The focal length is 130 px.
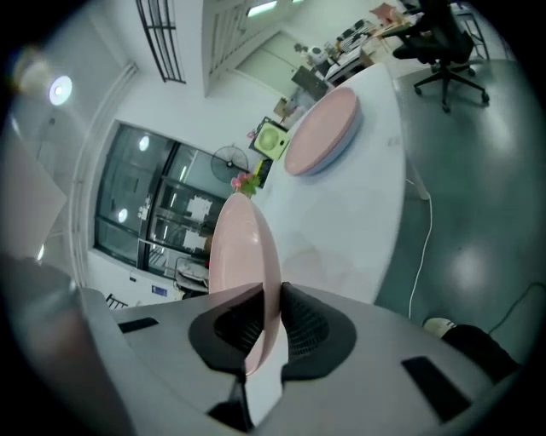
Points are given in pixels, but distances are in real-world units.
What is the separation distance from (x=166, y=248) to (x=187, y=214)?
1.174 meters

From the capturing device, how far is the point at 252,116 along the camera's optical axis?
2872 mm

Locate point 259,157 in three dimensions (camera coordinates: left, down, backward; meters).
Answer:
(0.467, -1.683, -3.215)

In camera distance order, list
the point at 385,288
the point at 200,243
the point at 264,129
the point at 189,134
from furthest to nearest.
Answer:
the point at 200,243
the point at 189,134
the point at 264,129
the point at 385,288

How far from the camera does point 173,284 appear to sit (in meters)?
2.961

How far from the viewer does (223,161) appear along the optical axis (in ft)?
10.051

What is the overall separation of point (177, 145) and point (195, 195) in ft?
4.801

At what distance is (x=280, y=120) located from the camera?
124.91 inches

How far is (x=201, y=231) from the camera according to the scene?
332.1cm

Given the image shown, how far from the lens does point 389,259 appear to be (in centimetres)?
14.3

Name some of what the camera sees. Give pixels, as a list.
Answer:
- plate (242, 248)

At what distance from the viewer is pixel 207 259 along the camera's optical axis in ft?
11.311

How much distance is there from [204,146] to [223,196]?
136.4cm

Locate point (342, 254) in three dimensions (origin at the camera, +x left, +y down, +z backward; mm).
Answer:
(-108, 55, -199)

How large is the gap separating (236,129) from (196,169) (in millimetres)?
1469

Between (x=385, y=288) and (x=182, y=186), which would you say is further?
(x=182, y=186)

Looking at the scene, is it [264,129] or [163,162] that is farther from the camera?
[163,162]

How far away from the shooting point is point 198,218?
126.70 inches
